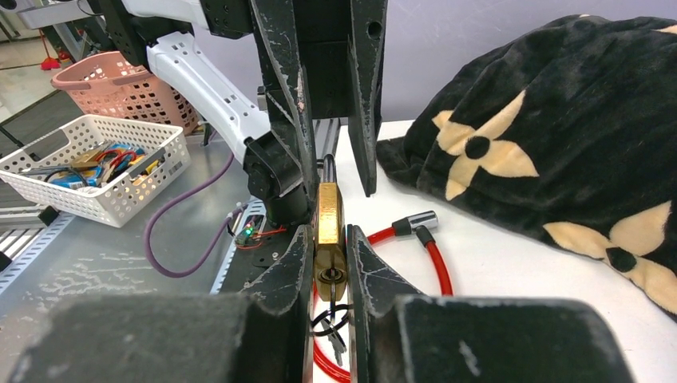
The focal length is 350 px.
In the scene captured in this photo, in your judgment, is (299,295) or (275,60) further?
(275,60)

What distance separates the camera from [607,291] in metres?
0.375

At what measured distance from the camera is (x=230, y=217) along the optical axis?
55.4 centimetres

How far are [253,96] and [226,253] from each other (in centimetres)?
39.9

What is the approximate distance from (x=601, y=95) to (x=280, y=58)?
1.187 feet

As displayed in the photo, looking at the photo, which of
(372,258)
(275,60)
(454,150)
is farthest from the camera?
(454,150)

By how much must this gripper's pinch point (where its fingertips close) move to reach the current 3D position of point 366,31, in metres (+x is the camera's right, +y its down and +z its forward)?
(0.016, -0.096, 0.021)

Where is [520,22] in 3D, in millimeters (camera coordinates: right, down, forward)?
(328, -305, 613)

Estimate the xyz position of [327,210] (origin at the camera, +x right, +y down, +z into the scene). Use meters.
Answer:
(-0.003, 0.006, 0.125)

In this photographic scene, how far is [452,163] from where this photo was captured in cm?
47.5

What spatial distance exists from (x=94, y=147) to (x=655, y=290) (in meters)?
0.983

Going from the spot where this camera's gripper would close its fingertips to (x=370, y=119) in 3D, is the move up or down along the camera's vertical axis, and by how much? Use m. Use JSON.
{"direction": "up", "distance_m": 0.053}

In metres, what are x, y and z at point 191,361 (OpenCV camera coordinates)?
(-0.013, 0.015, 0.031)

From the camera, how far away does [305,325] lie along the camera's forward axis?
0.075m

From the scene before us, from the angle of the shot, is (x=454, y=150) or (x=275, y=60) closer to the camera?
(x=275, y=60)

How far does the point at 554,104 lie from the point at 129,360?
1.491ft

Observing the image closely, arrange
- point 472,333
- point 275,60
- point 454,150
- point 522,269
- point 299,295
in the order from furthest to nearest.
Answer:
point 454,150 → point 522,269 → point 275,60 → point 299,295 → point 472,333

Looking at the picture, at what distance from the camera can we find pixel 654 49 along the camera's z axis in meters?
0.353

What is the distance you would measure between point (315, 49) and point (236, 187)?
0.470m

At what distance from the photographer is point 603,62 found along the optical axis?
1.232 feet

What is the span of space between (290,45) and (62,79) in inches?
33.48

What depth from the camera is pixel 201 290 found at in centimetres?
46.0

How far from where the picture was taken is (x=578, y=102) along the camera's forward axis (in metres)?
0.369

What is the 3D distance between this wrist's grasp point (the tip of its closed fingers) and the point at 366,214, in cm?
38.1

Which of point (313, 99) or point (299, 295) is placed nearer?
point (299, 295)

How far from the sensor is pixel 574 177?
14.72 inches

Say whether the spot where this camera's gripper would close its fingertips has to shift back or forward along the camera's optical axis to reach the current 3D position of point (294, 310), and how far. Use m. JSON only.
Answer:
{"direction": "back", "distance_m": 0.089}
